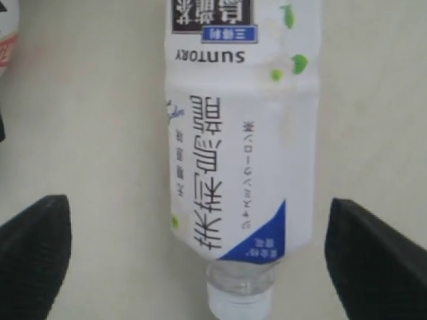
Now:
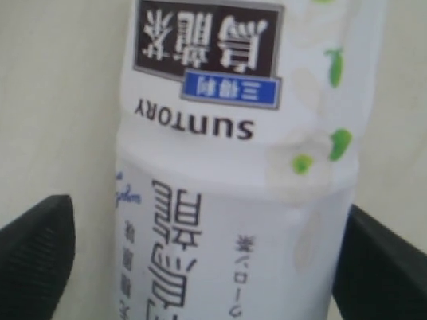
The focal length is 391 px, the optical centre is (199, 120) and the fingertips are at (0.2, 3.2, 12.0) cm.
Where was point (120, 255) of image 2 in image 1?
[174, 154]
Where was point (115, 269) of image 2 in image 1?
[172, 167]
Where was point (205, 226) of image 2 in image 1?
[224, 118]
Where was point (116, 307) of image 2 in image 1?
[175, 190]
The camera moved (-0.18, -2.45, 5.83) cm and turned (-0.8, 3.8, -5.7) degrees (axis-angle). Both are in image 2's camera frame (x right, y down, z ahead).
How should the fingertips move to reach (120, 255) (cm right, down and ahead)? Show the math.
Match in image 1: (174, 154)
Lens distortion: small
Corrected for the turn = (174, 154) rotated by (0.8, -3.8, 5.7) degrees = (145, 145)
Parallax in y = 145 − 255 = -110 px
Pixels from centre = 145 − 120 = 25 px
Depth = (focal length × move down − pixels from centre × move ahead) / parallax = (391 × (-2.45) − 25 × 5.83) / (-110) = (-957.95 − 145.75) / (-110) = -1103.7 / (-110) = 10.0 cm
Right of the camera = (x − centre x) × depth / focal length = (120 − 199) × 10.0 / 391 = -2.0 cm
Down from the camera = (y − centre y) × depth / focal length = (255 − 120) × 10.0 / 391 = 3.5 cm
Offset = (right, down, depth) − fingertips = (-2.0, 3.5, 10.0) − (0.2, 3.2, 12.0) = (-2.2, 0.3, -2.0) cm
Would the fingertips close on that exact spot? maybe
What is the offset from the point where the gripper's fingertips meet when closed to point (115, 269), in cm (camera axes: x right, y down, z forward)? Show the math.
Match in image 1: (172, 167)
Lens distortion: small
Corrected for the turn = (172, 167) rotated by (0.8, -3.8, 5.7) degrees = (142, 158)
Parallax in y = 158 − 269 = -111 px
Pixels from centre = 158 − 120 = 38 px
Depth = (focal length × move down − pixels from centre × move ahead) / parallax = (391 × (-2.45) − 38 × 5.83) / (-111) = (-957.95 − 221.54) / (-111) = -1179.49 / (-111) = 10.6 cm
Right of the camera = (x − centre x) × depth / focal length = (115 − 199) × 10.6 / 391 = -2.3 cm
Down from the camera = (y − centre y) × depth / focal length = (269 − 120) × 10.6 / 391 = 4.0 cm
Offset = (right, down, depth) − fingertips = (-2.3, 4.0, 10.6) − (0.2, 3.2, 12.0) = (-2.5, 0.8, -1.4) cm
Would the fingertips close on that exact spot? maybe
